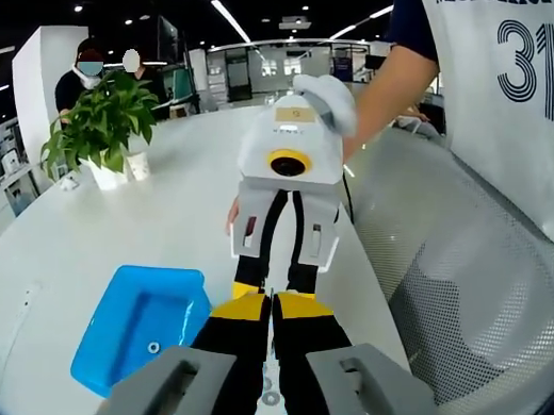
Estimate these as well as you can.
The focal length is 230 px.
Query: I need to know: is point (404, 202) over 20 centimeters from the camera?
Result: yes
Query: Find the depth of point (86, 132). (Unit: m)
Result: Point (86, 132) sits 0.41 meters from the camera.
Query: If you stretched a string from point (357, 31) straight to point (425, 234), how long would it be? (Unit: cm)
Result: Taking depth into account, point (357, 31) and point (425, 234) are 605 centimeters apart.
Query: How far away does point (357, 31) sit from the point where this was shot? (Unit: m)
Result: The camera is separated from point (357, 31) by 4.04 meters.
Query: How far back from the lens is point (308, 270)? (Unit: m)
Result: Relative to the camera, point (308, 270) sits at a depth of 0.16 meters.
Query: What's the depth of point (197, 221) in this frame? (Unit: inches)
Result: In this image, the depth of point (197, 221) is roughly 16 inches.
